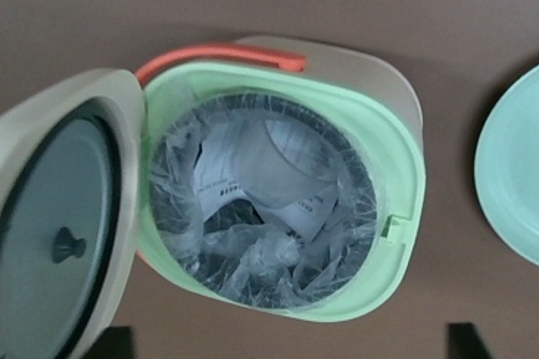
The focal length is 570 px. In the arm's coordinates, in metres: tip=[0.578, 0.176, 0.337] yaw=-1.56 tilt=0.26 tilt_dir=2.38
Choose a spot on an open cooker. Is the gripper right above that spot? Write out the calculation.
Open cooker: at (392, 140)
Spot straight below the gripper: (372, 128)
Gap right in the image ≈ 0.011 m
Gap up in the image ≈ -0.008 m
Image right, in the arm's axes = (cos(yaw), sin(yaw)) = (cos(-1.56), sin(-1.56)) = (0.011, -1.000)
Image up, in the arm's axes = (-sin(yaw), cos(yaw)) = (1.000, 0.011)
Move = gap right × image right + gap up × image up = 0.011 × (0.011, -1.000) + (-0.008) × (1.000, 0.011) = (-0.008, -0.011) m
Goal = tip + move = (0.578, 0.176) + (-0.008, -0.011) = (0.570, 0.165) m
Distance to move = √((-0.008)² + (-0.011)²) = 0.014 m
Lined up (within 0.02 m)? 0.014 < 0.02, so yes
